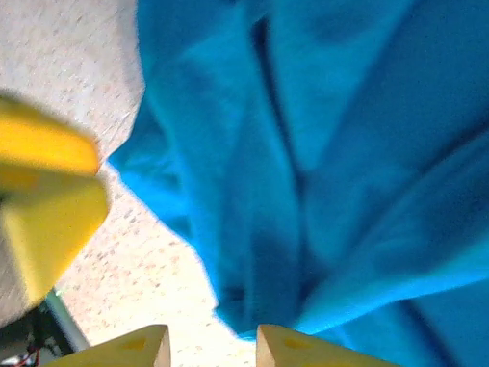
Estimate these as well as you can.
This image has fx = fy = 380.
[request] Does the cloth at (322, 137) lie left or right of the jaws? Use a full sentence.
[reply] The cloth at (322, 137) is positioned to the gripper's right.
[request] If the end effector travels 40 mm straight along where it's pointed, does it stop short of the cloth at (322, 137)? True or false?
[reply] true
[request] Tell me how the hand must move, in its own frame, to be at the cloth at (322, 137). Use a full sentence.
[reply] Using the gripper's own axes, the move from the fingertips to the cloth at (322, 137) is 43 mm to the right, 30 mm up and 75 mm forward.
